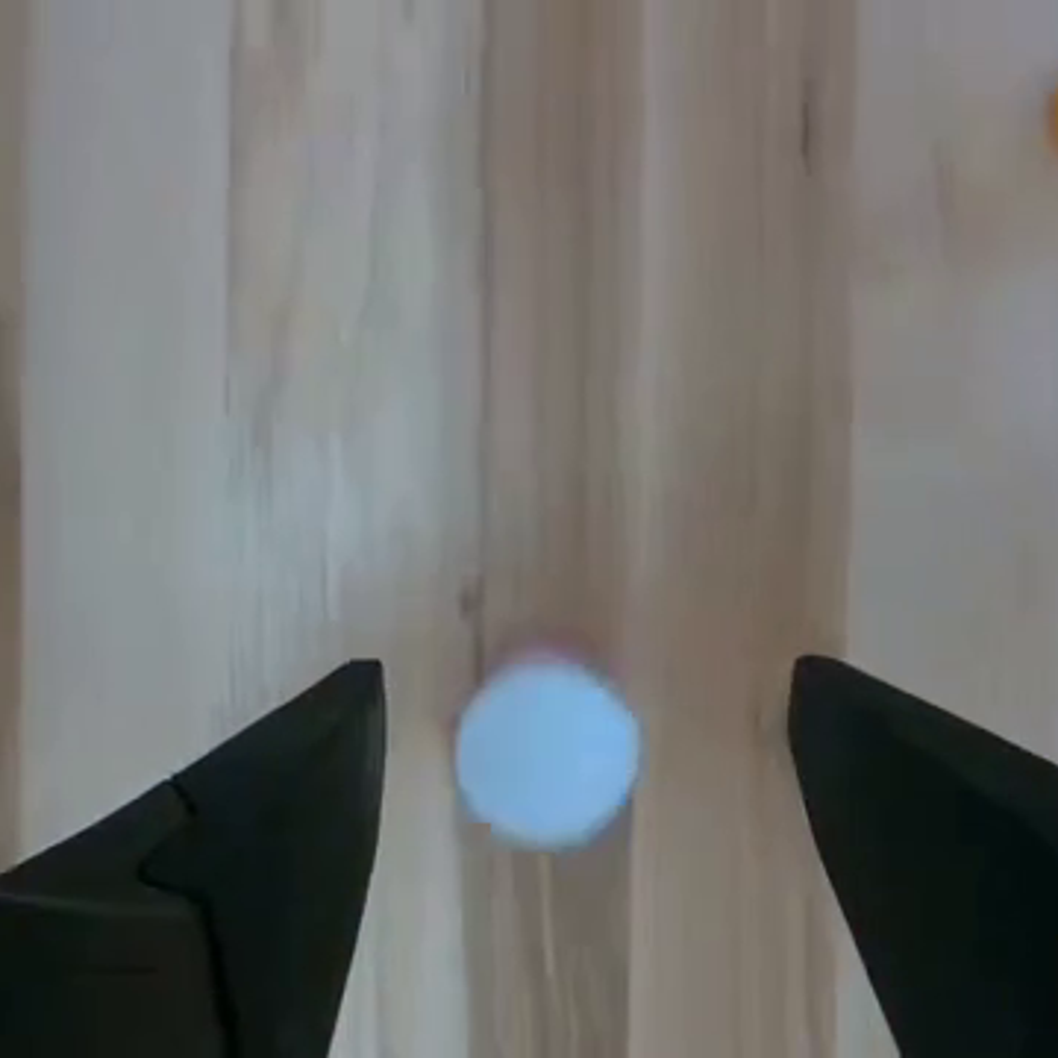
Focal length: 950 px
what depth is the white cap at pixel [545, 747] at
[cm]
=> 13.8 cm
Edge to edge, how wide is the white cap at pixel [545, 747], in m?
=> 0.027 m
